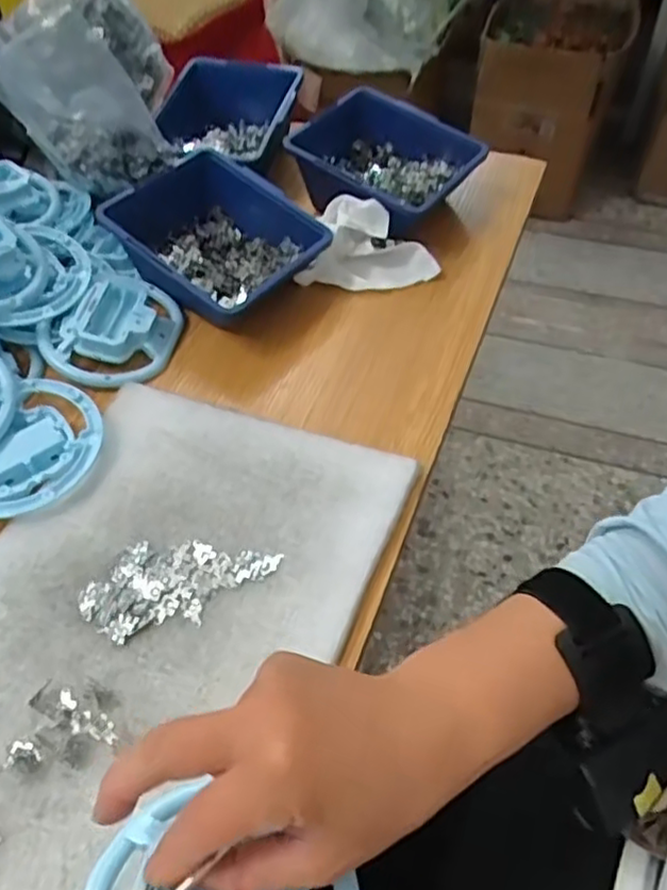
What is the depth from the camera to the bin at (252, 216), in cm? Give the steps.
Edge pixels: (146, 279), (271, 183)
True size across the view ≈ 12.2 cm
Size in pixels = √((271 − 146)² + (279 − 183)²) = 158 px
Focal length ≈ 700 px
Distance from the camera = focal length × true size ÷ size in pixels = 700 × 12.2 ÷ 158 = 54.1 cm
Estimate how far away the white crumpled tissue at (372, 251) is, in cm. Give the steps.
Edge pixels: (314, 259), (439, 274)
True size across the view ≈ 10.0 cm
Size in pixels = √((439 − 314)² + (274 − 259)²) = 126 px
Distance from the camera = focal length × true size ÷ size in pixels = 700 × 10.0 ÷ 126 = 55.6 cm
